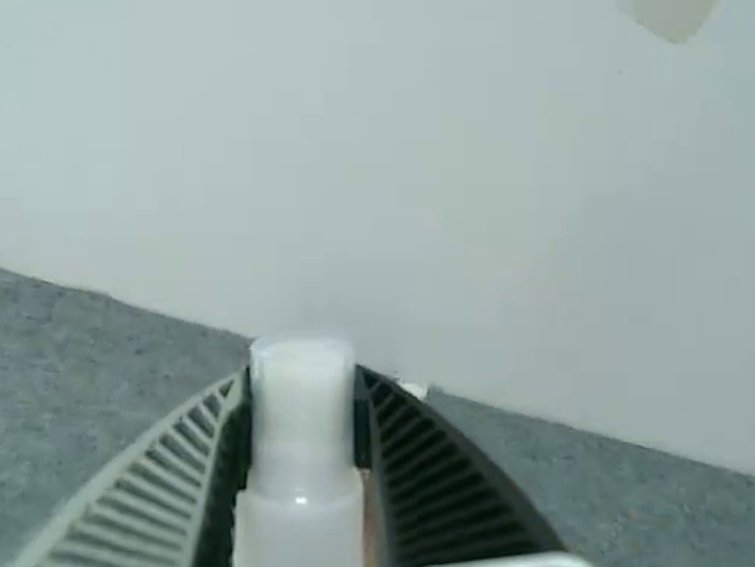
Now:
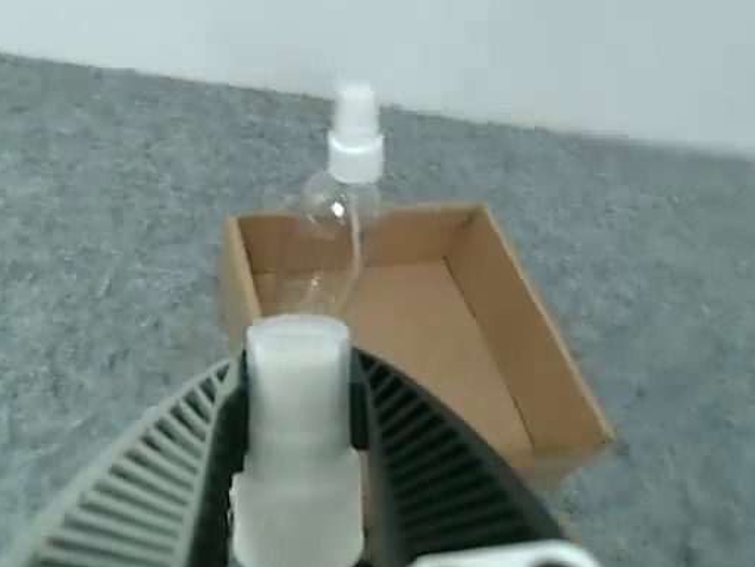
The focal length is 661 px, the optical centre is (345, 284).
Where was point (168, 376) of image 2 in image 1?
out of view
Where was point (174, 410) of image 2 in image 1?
on the gripper
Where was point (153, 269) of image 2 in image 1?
hidden
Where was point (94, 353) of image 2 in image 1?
hidden
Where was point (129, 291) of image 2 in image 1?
hidden
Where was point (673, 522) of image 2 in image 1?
out of view
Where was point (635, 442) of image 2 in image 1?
out of view
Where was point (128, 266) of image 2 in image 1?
hidden
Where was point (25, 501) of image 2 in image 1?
out of view
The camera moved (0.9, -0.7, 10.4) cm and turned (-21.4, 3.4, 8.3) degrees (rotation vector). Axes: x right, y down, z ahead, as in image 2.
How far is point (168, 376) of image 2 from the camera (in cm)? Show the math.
Same point in image 1: out of view, so can't triangulate
Depth ≈ 38.6 cm
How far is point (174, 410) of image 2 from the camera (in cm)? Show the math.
Same point in image 1: it moves with the camera, so can't triangulate
Depth ≈ 11.0 cm
